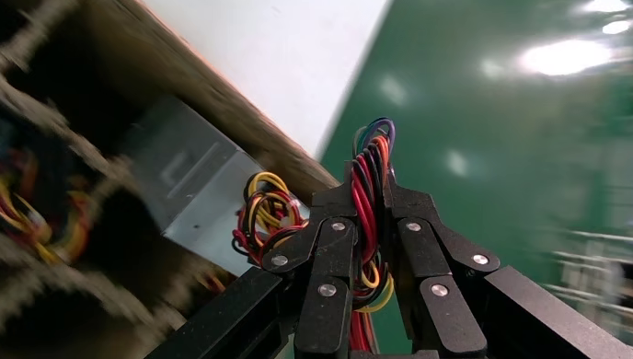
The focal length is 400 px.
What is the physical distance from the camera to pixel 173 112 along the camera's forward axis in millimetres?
363

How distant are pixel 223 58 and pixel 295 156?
1.105 ft

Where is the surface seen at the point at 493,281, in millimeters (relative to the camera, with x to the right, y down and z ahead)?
(42, 24, 94)

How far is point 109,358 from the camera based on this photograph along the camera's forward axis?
36.5 cm

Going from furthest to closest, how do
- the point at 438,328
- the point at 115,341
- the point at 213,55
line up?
the point at 213,55, the point at 115,341, the point at 438,328

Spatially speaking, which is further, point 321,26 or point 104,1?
point 321,26

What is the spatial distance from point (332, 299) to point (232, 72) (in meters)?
0.598

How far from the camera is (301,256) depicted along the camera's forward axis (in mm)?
109

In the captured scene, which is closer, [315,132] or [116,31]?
[116,31]

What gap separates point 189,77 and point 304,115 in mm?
417

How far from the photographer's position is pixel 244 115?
0.339 meters

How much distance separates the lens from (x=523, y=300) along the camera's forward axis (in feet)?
0.285

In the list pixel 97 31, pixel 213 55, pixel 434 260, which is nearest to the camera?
pixel 434 260

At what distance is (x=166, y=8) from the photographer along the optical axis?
1.873ft

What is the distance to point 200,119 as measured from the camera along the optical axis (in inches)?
13.72

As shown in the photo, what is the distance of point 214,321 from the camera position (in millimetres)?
86

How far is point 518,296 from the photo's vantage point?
8.8 centimetres

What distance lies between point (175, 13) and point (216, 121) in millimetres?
305

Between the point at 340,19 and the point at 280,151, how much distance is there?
1.682ft

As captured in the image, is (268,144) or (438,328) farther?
(268,144)

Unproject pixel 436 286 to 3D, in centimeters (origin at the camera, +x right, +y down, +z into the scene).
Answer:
(2.8, 2.5, 9.1)

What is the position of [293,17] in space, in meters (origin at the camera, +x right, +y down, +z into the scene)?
(-0.041, -0.288, 0.711)

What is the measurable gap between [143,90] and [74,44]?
6.4 centimetres
